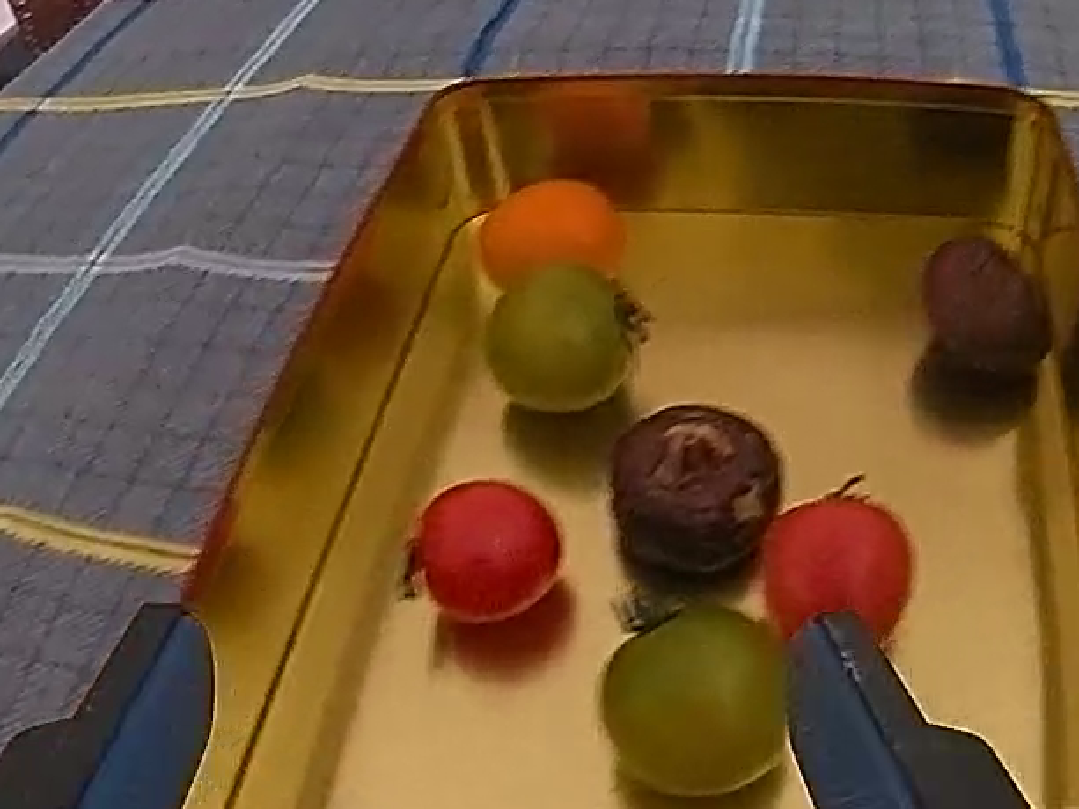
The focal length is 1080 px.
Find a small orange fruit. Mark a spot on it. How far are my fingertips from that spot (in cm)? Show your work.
Where the fingertips would meet: at (491, 619), depth: about 13.1 cm
Small orange fruit: at (553, 227), depth: about 28.1 cm
Ahead = object depth - fingertip depth = 28.1 - 13.1 = 15.0 cm
Right of the fingertips: about 1.6 cm
Down from the fingertips: about -6.4 cm
Straight-line distance = sqrt(ahead^2 + right^2 + down^2) = sqrt(15.0^2 + 1.6^2 + (-6.4)^2) = 16.4 cm
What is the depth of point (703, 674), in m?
0.181
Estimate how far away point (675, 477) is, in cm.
22.1
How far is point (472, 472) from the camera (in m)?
0.264
